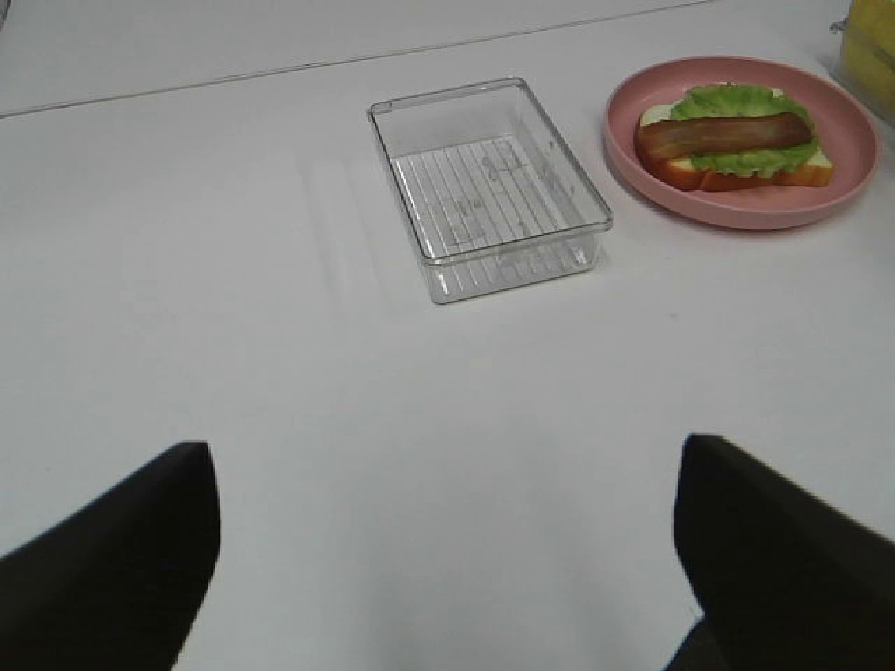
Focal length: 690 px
What's your best estimate of how long the bacon strip is? In cm, please.
Estimated 12.7 cm.
I want to know how far the plate is from the camera. In cm, please.
I'd estimate 55.8 cm.
How far do you reckon the green lettuce leaf located at 716,98 is from the plate located at 849,140? In cm, please.
Estimated: 10.8 cm.
